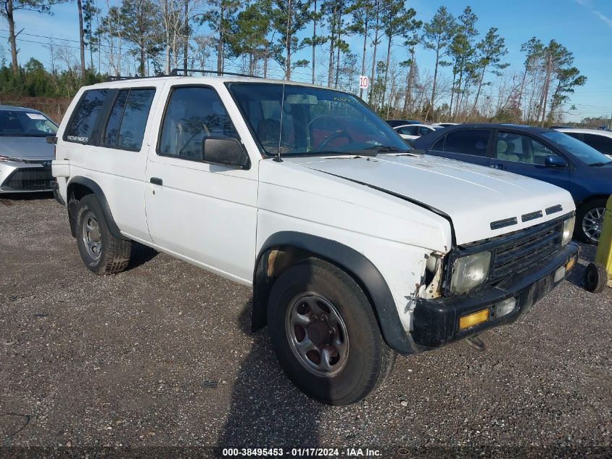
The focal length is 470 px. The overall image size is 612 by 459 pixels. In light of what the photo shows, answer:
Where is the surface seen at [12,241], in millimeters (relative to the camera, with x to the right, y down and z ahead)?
(-3802, 160, 6142)

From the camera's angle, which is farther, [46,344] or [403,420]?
[46,344]

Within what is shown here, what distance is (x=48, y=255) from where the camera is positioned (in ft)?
18.4

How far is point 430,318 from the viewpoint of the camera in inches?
92.5

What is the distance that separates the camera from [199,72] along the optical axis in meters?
4.26

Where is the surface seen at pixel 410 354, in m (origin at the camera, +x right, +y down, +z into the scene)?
(0.55, 0.66, 2.51)

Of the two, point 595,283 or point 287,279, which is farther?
point 595,283

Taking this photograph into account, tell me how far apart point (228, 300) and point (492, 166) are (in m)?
4.77

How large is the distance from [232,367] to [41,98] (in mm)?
34504

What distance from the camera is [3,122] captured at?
918cm

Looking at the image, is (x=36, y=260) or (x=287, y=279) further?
(x=36, y=260)

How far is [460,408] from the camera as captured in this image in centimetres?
294

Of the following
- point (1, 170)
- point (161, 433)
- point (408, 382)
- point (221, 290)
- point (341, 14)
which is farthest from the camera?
point (341, 14)

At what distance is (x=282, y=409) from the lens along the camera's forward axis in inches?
113

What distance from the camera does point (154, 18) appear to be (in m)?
30.5

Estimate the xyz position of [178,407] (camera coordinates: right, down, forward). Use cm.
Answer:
(-77, 108, 286)

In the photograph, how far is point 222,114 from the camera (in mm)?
3423

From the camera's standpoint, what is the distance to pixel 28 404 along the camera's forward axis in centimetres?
282

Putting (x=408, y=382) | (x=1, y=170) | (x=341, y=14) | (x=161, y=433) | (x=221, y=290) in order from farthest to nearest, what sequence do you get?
(x=341, y=14) > (x=1, y=170) > (x=221, y=290) > (x=408, y=382) > (x=161, y=433)

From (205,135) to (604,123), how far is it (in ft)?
174

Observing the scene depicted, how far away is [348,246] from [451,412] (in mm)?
1246

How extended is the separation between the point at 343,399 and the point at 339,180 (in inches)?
50.3

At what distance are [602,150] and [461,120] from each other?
30.1 meters
